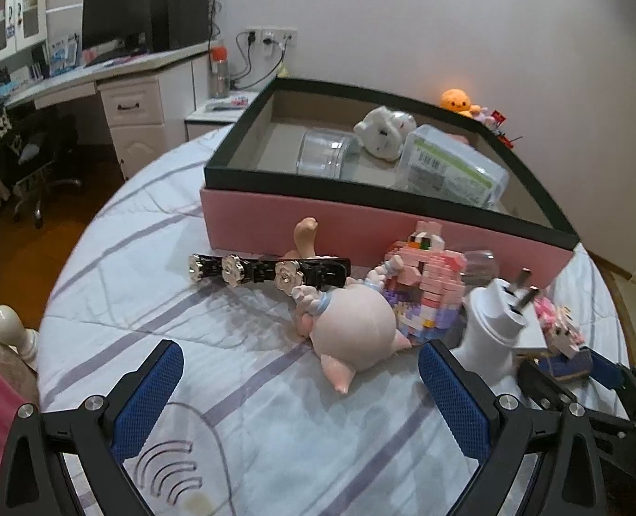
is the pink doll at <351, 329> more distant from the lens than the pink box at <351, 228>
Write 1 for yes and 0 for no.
0
